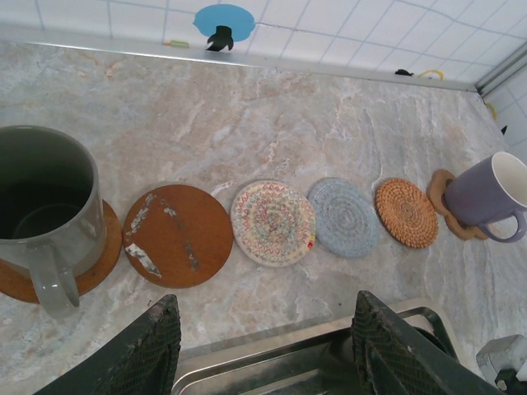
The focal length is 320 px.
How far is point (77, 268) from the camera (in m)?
0.259
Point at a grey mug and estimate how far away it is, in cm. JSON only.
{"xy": [41, 225], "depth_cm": 28.2}
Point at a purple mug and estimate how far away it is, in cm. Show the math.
Location: (487, 195)
Edge pixels: (485, 159), (485, 234)
Apparent size = 234 - 159 = 75 px
True size: about 10.9 cm
Depth = focal length * true size / apparent size = 320 * 10.9 / 75 = 46.5 cm
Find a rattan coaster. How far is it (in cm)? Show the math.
Location: (405, 210)
Edge pixels: (386, 182), (428, 245)
Apparent size = sqrt((428 - 386)^2 + (245 - 182)^2) = 76 px
True size: about 10.4 cm
Depth = focal length * true size / apparent size = 320 * 10.4 / 76 = 43.8 cm
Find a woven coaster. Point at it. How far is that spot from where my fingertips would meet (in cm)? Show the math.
Where the fingertips would meet: at (267, 310), depth: about 9.6 cm
Woven coaster: at (347, 218), depth: about 41.5 cm
Ahead = object depth - fingertip depth = 41.5 - 9.6 = 31.9 cm
Right of the fingertips: about 10.7 cm
Down from the fingertips: about -0.8 cm
Distance = sqrt(ahead^2 + right^2 + down^2) = sqrt(31.9^2 + 10.7^2 + (-0.8)^2) = 33.7 cm
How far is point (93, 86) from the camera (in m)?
0.379
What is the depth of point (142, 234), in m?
0.314
